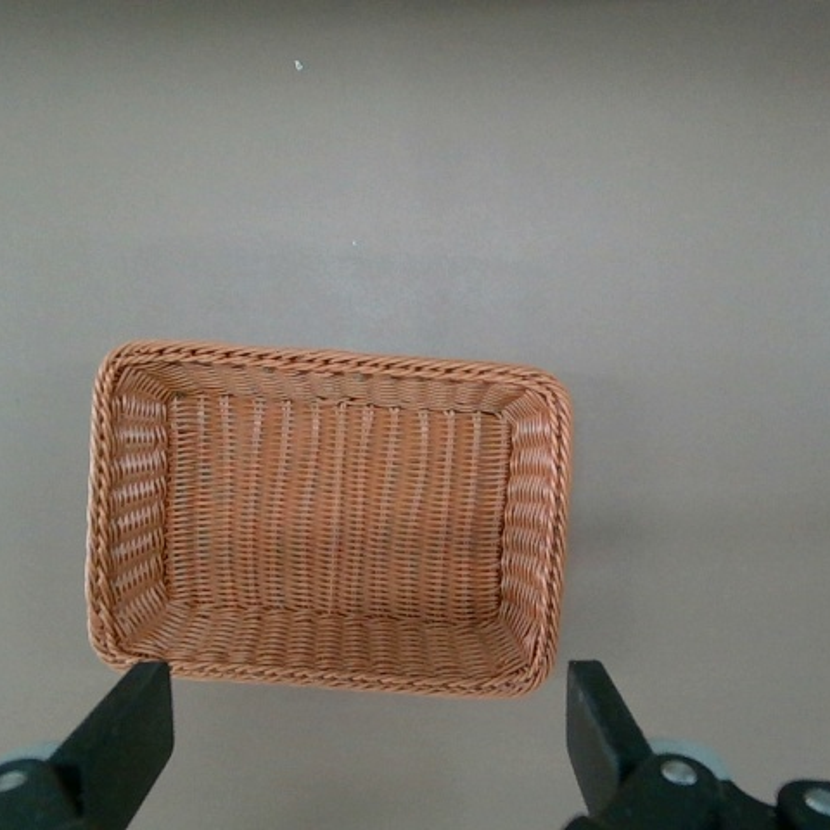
To center on the brown wicker basket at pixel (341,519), the arm must translate left.
The along-axis distance from the fingertips to the brown wicker basket works out to 37.3 cm.
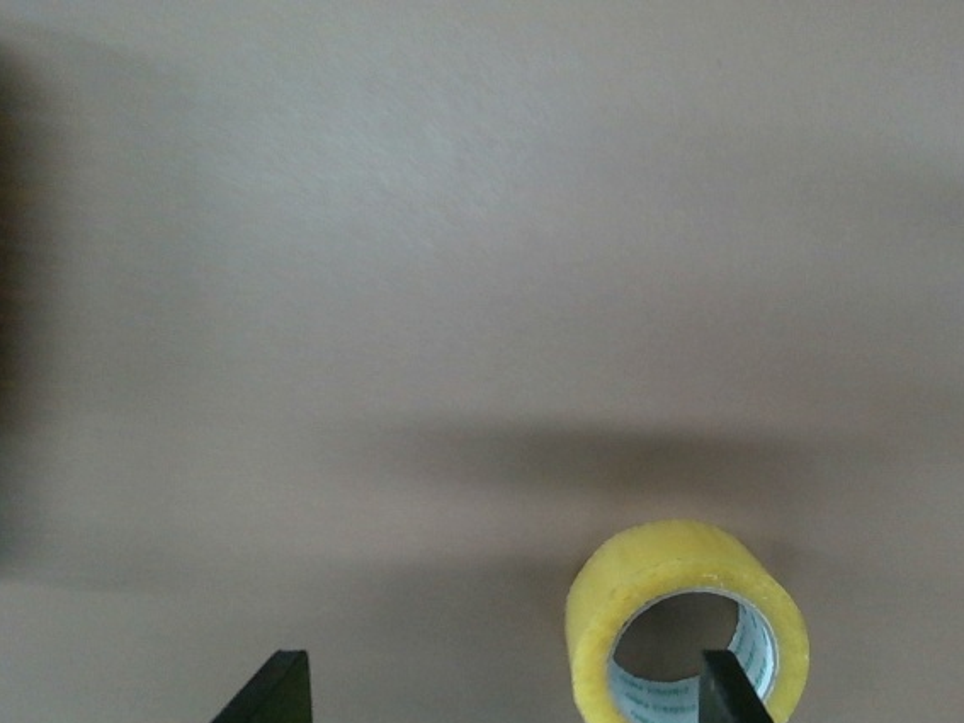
To center on the tape, the arm must translate right.
The along-axis distance from the fingertips to the tape works out to 14.0 cm.
